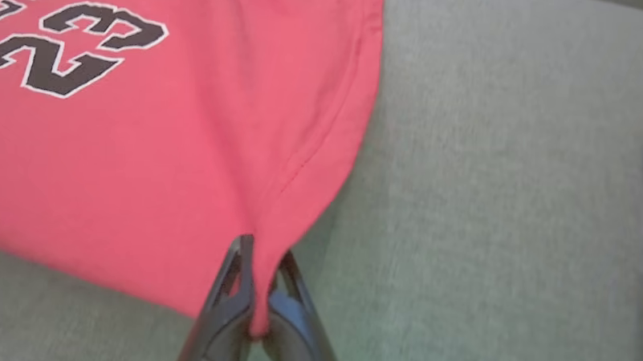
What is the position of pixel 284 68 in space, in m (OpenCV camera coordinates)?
(-0.020, -0.058, 0.209)

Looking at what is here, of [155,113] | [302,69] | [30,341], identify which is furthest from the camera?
[302,69]

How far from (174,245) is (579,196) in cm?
18.9

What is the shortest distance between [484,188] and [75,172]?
0.619 feet

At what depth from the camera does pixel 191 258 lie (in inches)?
5.49

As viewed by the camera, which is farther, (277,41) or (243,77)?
(277,41)

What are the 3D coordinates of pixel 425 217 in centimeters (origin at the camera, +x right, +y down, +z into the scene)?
(4.7, 1.7, 19.1)

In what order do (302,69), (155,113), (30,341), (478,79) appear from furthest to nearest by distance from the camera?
(478,79)
(302,69)
(155,113)
(30,341)

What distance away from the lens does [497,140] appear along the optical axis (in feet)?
0.721

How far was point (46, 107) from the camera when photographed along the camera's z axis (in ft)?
0.583

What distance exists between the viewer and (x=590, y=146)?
0.739 feet

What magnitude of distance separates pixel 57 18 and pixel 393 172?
0.218 m

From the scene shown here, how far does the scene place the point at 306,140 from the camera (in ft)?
0.566

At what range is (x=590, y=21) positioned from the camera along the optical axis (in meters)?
0.301

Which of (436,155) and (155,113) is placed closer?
(155,113)

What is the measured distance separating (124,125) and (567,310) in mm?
211

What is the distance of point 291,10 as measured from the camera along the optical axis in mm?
247

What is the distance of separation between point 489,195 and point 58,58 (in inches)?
9.19

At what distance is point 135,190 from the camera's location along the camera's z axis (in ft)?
0.517

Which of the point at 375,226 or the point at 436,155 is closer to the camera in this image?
the point at 375,226

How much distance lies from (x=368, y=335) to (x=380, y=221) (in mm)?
51

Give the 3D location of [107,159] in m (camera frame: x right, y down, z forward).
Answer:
(-0.095, -0.010, 0.165)

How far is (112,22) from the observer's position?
228 mm
